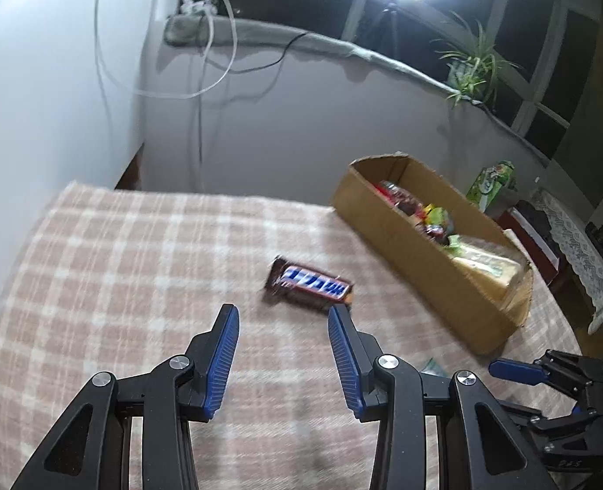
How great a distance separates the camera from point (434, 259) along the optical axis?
9.00 inches

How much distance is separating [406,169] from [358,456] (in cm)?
37.9

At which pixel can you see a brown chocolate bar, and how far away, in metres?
(309,286), 0.208 metres

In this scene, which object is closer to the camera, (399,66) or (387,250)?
(387,250)

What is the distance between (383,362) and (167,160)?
0.70 metres

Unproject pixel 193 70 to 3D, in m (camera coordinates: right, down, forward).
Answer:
(-0.233, -0.387, 0.469)

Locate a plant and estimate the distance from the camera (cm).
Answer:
(472, 69), 50.8 cm

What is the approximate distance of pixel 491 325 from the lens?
198mm

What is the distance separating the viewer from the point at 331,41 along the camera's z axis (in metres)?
0.47

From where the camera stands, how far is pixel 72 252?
176 mm

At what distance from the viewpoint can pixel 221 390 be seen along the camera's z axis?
0.08 m

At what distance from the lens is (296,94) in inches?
22.08

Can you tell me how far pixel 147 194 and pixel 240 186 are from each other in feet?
1.56

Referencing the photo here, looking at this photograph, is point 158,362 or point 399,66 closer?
point 158,362

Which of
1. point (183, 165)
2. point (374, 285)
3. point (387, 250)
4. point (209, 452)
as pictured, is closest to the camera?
point (209, 452)

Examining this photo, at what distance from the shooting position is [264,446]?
0.13 m

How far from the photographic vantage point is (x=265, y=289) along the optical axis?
0.22 metres

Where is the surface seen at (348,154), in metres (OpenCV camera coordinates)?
(0.130, -0.247, 0.700)

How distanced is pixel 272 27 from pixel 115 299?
0.58 m
